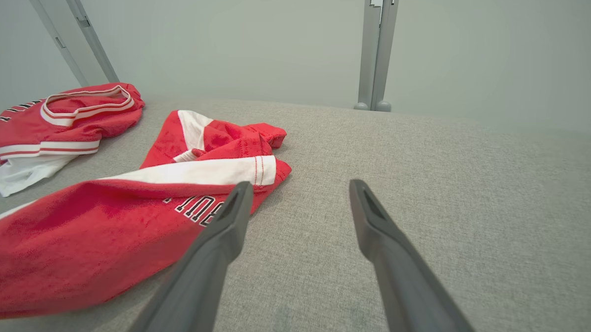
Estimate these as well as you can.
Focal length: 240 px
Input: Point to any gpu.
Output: Not in frame
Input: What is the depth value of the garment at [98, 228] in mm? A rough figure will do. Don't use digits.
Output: One hundred forty-six millimetres
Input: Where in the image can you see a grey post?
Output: [382, 50]
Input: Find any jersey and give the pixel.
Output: [59, 119]
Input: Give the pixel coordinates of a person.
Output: Not in frame
